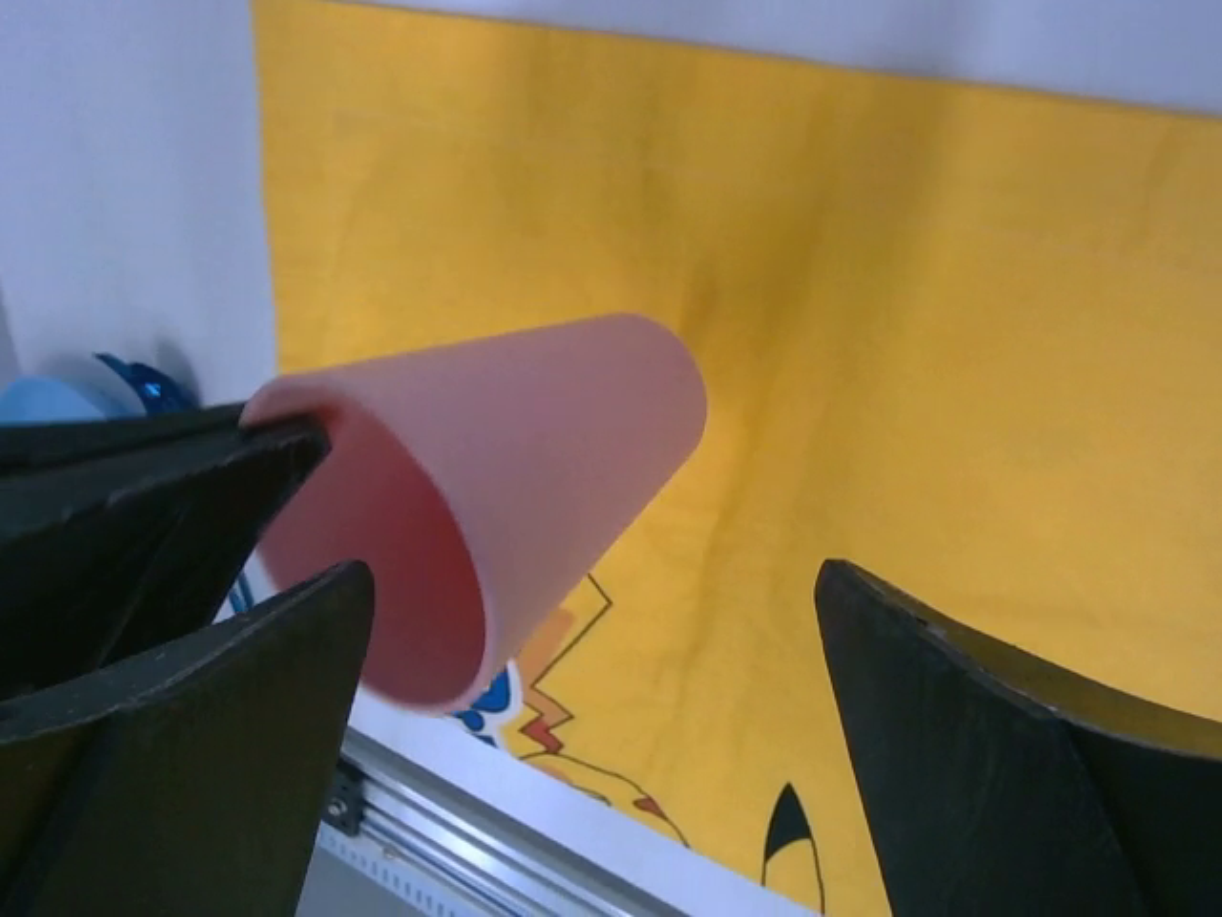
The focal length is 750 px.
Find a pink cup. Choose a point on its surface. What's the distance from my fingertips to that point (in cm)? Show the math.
Where the fingertips would meet: at (592, 566), depth ≈ 14.9 cm
Pink cup: at (489, 463), depth ≈ 16.1 cm
Ahead = object depth − fingertip depth = 16.1 − 14.9 = 1.2 cm
Right of the fingertips ≈ -2.2 cm
Down from the fingertips ≈ -2.1 cm
Total distance = √(ahead² + right² + down²) = √(1.2² + (-2.2)² + (-2.1)²) = 3.3 cm
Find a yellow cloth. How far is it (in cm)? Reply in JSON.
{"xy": [944, 295], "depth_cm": 25.7}
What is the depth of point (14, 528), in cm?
13.2
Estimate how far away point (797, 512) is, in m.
0.313
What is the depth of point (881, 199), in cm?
25.5
